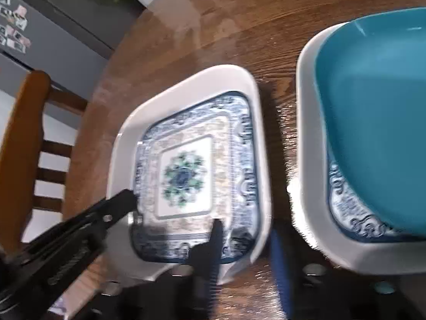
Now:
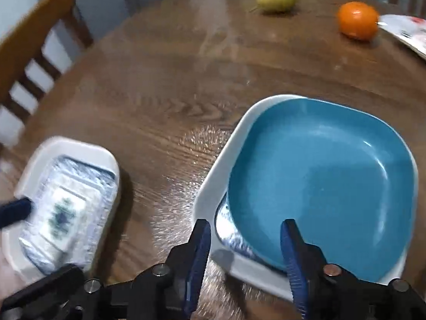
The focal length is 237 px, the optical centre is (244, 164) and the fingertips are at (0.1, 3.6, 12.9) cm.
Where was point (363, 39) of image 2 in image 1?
out of view
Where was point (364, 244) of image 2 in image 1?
out of view
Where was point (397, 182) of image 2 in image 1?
out of view
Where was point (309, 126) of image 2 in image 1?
[374, 48]
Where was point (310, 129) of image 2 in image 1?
[377, 51]
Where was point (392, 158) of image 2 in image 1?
out of view
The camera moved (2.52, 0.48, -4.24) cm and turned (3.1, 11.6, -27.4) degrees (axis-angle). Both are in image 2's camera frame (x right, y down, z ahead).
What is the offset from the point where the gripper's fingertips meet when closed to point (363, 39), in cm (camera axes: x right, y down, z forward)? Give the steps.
Same point in image 1: out of view, so can't triangulate
Depth ≈ 24.1 cm
Right of the camera ≈ 15.0 cm
Down from the camera ≈ -15.8 cm
Offset = (right, down, depth) - fingertips = (15.0, -15.8, 24.1) - (0.1, 3.6, 12.9) = (14.9, -19.4, 11.2) cm
Would the fingertips close on that exact spot? no
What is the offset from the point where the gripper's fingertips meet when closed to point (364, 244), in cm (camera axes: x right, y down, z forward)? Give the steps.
Same point in image 1: out of view, so can't triangulate
Depth ≈ 13.8 cm
Right of the camera ≈ 8.1 cm
Down from the camera ≈ 5.4 cm
Offset = (right, down, depth) - fingertips = (8.1, 5.4, 13.8) - (0.1, 3.6, 12.9) = (8.0, 1.8, 0.9) cm
Would the fingertips close on that exact spot? no
